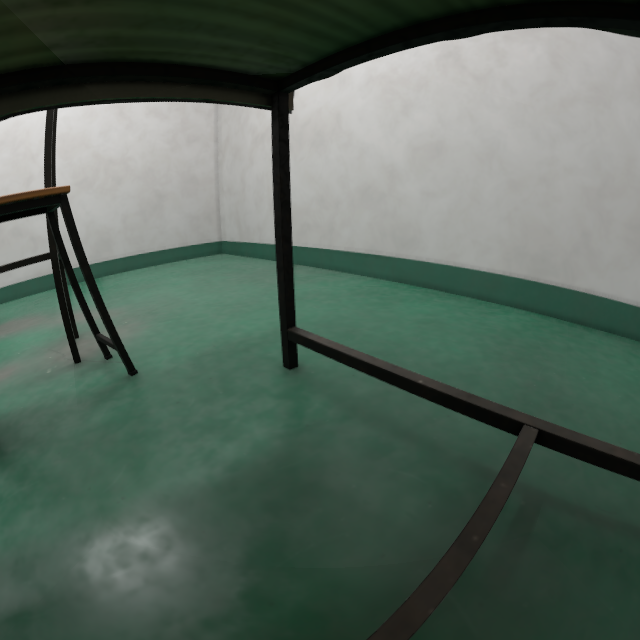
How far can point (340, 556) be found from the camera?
0.320m

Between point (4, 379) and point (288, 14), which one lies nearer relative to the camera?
point (288, 14)

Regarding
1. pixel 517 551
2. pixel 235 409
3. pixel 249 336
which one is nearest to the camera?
pixel 517 551

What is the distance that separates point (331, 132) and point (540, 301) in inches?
61.24

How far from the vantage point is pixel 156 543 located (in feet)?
1.035

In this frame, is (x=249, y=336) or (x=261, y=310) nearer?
(x=249, y=336)

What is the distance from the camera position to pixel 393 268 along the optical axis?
171.1 cm

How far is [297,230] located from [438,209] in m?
1.120

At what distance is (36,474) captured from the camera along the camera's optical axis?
374 millimetres

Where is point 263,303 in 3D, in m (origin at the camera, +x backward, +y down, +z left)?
(-1.382, -0.073, 0.250)

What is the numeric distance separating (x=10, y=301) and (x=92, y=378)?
2305 mm

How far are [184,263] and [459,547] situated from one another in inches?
116.16

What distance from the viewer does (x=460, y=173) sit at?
128.1cm

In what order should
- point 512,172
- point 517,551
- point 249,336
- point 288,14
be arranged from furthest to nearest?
1. point 512,172
2. point 249,336
3. point 288,14
4. point 517,551

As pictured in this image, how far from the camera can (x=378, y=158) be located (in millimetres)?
1588

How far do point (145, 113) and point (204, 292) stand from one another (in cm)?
216.8

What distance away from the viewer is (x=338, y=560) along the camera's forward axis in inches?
12.38

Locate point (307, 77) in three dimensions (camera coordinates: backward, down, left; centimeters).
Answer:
(-50.5, -48.8, 2.5)

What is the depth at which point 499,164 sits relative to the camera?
1.128 m

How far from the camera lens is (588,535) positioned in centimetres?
25.9

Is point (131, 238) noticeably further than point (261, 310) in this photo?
Yes

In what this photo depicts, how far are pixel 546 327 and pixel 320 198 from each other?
156.3 centimetres

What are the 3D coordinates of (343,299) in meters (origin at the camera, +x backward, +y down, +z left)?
(-1.410, -0.092, -0.105)
